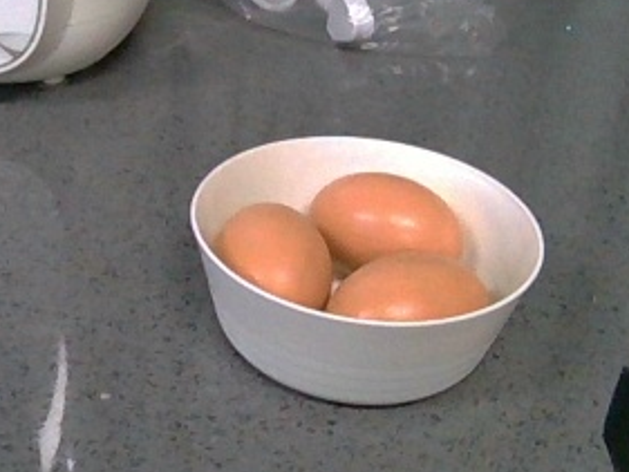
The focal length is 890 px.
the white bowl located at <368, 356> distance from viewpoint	28 cm
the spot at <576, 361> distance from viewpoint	34 cm
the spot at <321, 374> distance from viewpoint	29 cm
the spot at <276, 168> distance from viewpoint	35 cm
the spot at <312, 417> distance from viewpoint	30 cm
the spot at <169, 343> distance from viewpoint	32 cm
